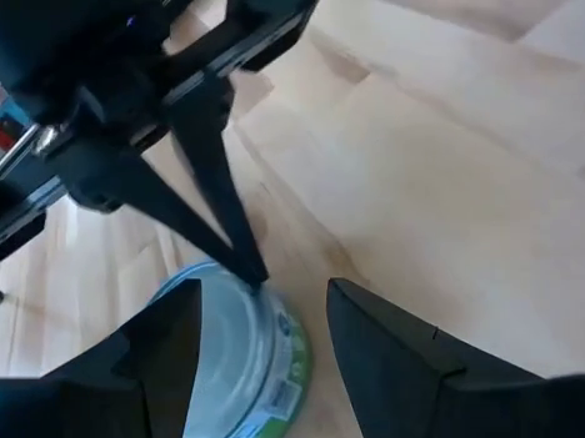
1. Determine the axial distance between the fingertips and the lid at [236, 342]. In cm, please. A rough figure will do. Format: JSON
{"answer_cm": 4}
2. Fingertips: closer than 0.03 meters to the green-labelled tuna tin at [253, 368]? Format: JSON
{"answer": false}
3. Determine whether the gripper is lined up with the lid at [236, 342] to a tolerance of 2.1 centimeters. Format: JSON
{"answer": false}
